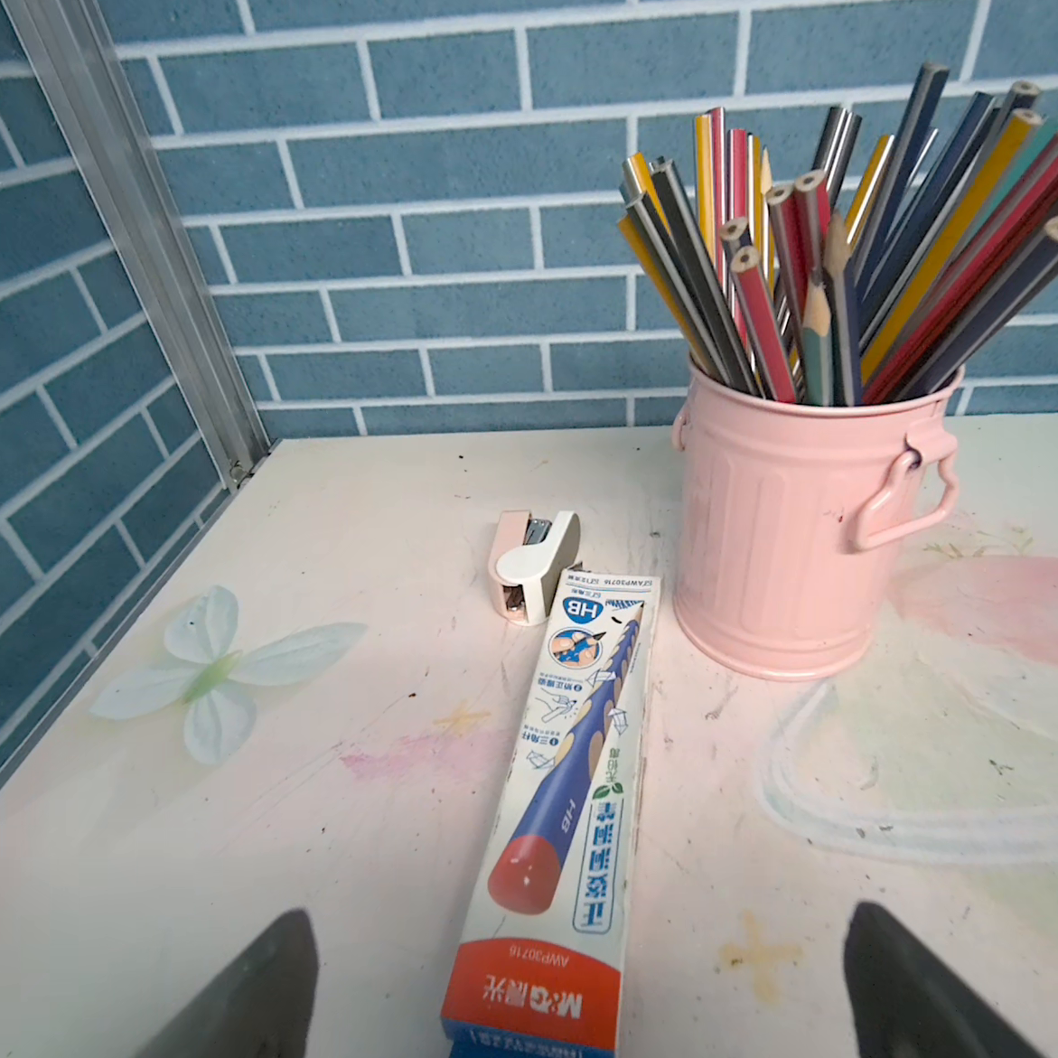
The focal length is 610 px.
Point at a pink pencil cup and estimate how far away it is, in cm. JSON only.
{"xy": [800, 481], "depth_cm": 19.6}
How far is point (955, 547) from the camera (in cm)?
31.2
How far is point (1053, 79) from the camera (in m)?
0.32
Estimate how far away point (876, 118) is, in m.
0.33
